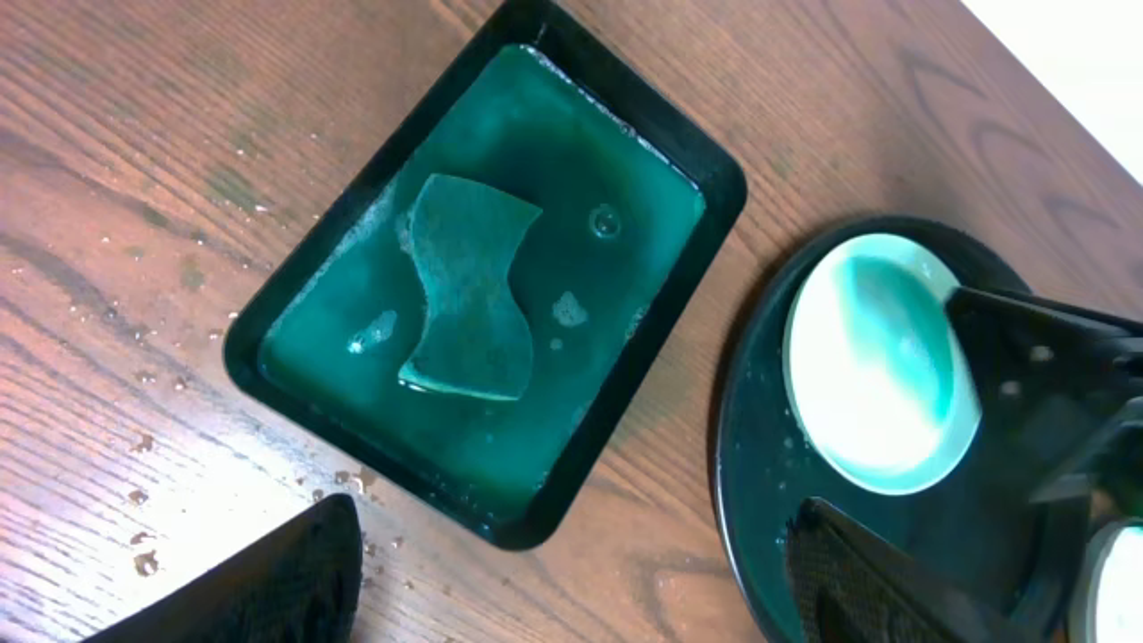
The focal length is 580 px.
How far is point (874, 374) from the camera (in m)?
0.430
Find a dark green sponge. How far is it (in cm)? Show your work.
Position in the image: (470, 222)
Endpoints: (464, 394), (478, 183)
Span in pixels = √((478 - 464)² + (394 - 183)²) = 211 px
Real span ≈ 11.6 cm
Depth = focal length · real span / span in pixels = 580 · 11.6 / 211 = 31.9 cm
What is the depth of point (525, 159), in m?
0.358
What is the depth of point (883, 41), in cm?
47.9
